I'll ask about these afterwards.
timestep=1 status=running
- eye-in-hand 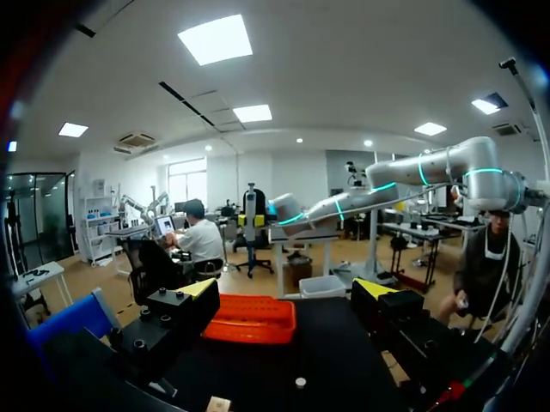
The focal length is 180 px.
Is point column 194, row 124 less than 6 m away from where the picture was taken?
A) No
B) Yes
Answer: B
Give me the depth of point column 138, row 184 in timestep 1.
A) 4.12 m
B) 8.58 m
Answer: A
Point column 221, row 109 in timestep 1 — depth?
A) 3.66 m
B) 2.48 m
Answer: B
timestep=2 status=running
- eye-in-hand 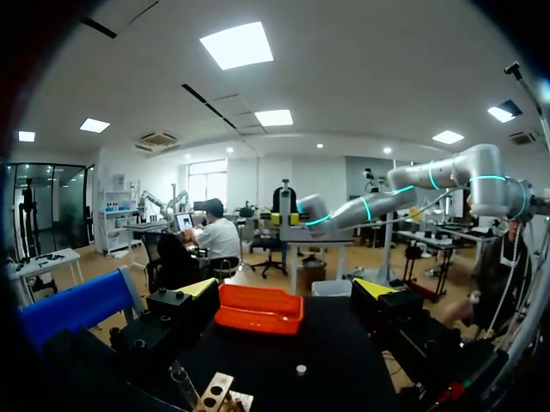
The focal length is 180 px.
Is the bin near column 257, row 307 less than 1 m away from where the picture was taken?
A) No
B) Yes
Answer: B
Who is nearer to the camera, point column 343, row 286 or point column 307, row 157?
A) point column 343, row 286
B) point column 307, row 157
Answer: A
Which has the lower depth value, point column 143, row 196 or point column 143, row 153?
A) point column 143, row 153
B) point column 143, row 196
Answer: B
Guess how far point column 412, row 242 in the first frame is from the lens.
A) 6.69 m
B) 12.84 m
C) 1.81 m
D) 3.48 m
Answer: D
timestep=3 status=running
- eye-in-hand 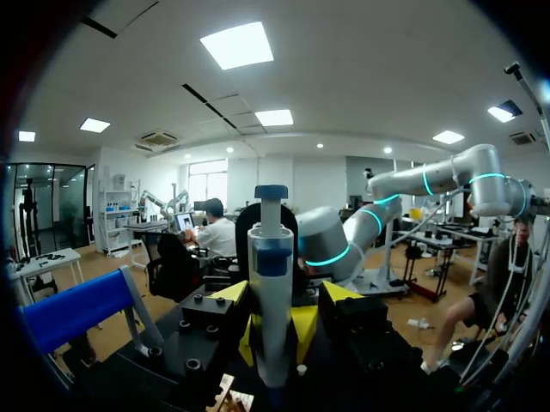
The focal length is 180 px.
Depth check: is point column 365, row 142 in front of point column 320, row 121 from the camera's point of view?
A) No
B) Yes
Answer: A
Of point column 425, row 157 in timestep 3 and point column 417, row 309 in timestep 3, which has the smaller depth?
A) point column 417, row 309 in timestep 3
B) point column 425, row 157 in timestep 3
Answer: A
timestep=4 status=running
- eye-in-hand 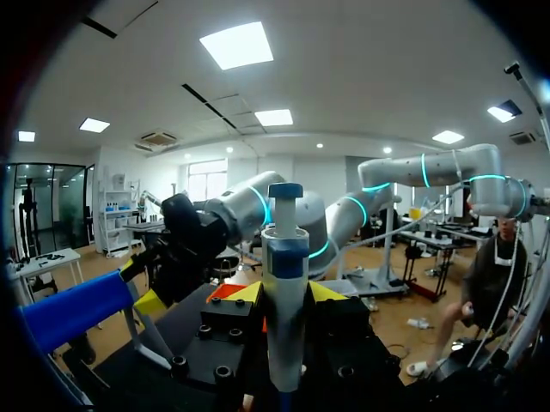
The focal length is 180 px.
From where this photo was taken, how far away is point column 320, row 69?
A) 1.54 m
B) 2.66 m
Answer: A
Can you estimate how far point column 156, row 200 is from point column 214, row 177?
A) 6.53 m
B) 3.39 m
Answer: B
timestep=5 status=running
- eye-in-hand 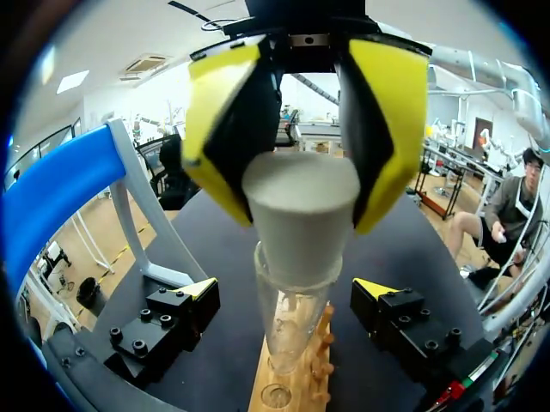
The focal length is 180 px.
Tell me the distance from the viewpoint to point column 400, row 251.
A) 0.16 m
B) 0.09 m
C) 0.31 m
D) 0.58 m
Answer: C
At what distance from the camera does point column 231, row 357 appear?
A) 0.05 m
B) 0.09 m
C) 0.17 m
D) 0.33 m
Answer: C
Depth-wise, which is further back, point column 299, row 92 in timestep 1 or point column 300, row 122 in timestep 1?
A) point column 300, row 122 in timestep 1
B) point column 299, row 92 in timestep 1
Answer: A
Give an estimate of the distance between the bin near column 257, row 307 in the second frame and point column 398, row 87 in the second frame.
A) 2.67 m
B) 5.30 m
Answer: A
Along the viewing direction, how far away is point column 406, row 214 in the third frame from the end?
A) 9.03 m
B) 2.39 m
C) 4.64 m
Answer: C
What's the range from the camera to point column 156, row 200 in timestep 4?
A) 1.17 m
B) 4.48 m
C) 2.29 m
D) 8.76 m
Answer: C
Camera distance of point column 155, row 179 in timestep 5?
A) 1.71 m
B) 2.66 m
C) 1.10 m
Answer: C
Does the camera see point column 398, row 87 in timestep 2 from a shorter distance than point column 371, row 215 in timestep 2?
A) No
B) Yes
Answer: A
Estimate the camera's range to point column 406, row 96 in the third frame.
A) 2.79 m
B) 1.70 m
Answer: B
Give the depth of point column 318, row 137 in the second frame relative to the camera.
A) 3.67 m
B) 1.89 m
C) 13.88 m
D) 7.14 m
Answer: A
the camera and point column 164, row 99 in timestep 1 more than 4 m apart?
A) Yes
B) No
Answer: B
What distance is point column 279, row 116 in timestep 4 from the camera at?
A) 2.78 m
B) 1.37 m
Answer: A
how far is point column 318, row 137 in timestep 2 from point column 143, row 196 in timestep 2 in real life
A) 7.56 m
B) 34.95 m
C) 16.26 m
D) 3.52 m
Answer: D
